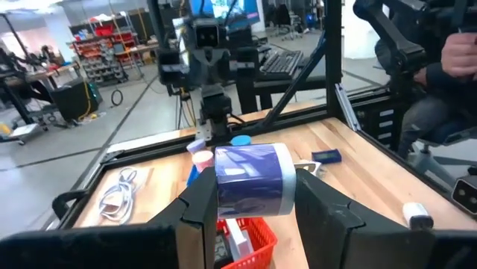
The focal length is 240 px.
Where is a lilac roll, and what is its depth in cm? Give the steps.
Position in the image: (256, 172)
Edge pixels: (217, 182), (295, 178)
Span in the image = √((295 - 217)² + (182 - 178)²) = 78 px
Physical span ≈ 3.1 cm
Distance from the camera = focal length × physical span / span in the image = 240 × 3.1 / 78 = 9.5 cm
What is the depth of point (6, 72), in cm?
314.1
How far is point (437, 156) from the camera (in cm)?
155.6
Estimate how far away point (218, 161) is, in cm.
10.2
